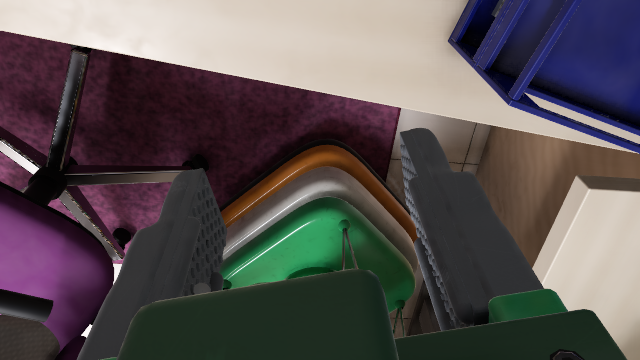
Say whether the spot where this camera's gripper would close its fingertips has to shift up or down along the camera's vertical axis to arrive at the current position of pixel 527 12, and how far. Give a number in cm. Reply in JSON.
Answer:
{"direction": "up", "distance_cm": 10.3}

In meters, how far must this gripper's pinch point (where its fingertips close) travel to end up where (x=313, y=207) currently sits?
0.836

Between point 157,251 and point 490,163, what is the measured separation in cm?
119.5

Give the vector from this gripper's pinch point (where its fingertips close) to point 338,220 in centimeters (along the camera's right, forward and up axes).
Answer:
(4.4, 82.3, -8.5)

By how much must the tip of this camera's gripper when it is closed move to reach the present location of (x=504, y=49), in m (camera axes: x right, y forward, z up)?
(0.121, 0.132, 0.084)

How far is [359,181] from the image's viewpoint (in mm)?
1124

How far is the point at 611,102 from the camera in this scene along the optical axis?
0.314 metres

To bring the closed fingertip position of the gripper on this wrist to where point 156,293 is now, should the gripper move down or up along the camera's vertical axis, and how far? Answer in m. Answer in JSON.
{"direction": "down", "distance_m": 0.025}

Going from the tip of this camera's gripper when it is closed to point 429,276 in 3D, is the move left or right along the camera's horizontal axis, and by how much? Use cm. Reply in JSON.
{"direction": "right", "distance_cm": 3.4}

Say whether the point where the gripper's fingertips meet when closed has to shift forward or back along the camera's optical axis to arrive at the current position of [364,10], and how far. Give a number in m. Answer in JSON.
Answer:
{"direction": "forward", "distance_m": 0.176}

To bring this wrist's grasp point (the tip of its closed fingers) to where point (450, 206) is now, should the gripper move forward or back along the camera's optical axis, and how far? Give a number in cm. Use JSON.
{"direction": "back", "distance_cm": 4.7}

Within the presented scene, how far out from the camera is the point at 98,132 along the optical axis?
3.826 feet

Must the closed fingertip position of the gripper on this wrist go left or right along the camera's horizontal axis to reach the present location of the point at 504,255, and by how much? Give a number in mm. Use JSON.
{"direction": "right", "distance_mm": 42}

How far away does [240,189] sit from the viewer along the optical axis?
4.199 ft

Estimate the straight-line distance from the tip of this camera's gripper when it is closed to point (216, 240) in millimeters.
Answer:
36

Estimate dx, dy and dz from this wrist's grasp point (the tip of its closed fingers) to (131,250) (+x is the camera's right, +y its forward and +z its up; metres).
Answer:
(-0.045, -0.038, -0.017)

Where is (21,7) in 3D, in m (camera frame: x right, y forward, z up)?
(-0.210, 0.323, 0.121)

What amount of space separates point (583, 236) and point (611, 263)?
5.8cm

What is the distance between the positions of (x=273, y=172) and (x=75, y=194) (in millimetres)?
487

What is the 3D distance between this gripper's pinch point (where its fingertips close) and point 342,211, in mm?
831
